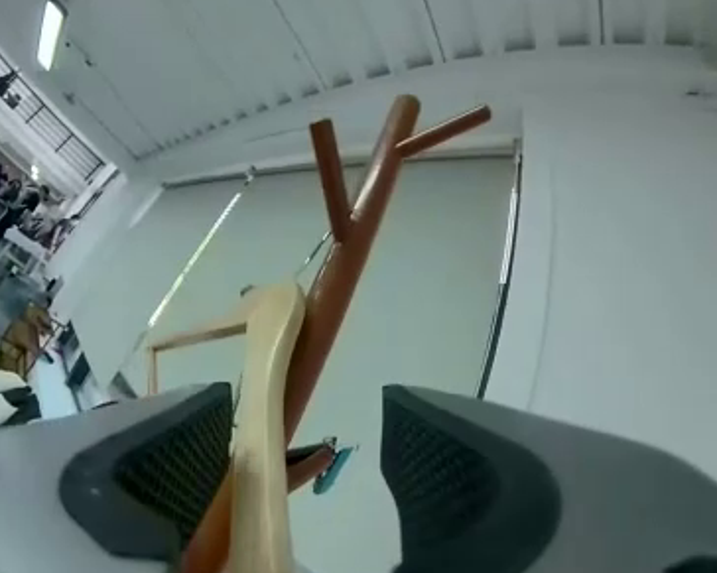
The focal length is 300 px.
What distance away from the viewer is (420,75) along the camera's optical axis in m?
1.256

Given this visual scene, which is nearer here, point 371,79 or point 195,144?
point 371,79

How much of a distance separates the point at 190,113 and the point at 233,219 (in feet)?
4.548

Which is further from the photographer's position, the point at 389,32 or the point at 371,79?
the point at 371,79

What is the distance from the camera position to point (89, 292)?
2.302 m

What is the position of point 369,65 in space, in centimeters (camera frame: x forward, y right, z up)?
(136.2, 10.3, 117.7)

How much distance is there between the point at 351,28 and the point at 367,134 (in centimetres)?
56.6

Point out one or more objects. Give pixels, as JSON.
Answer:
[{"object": "clothes hanger", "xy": [264, 536]}]

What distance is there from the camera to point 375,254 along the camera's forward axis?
1.219m

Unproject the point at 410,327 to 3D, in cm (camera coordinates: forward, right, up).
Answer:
(101.3, 17.5, -13.8)

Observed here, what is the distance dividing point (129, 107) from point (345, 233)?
3.733 metres

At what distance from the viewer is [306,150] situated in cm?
170.1

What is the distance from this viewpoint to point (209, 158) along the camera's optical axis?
7.285 ft

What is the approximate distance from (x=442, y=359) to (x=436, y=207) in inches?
24.45

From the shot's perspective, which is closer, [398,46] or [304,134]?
[398,46]

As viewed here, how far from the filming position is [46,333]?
1918 millimetres

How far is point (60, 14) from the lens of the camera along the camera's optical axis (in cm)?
89.3

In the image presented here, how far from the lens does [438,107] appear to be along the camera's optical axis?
3.945 ft
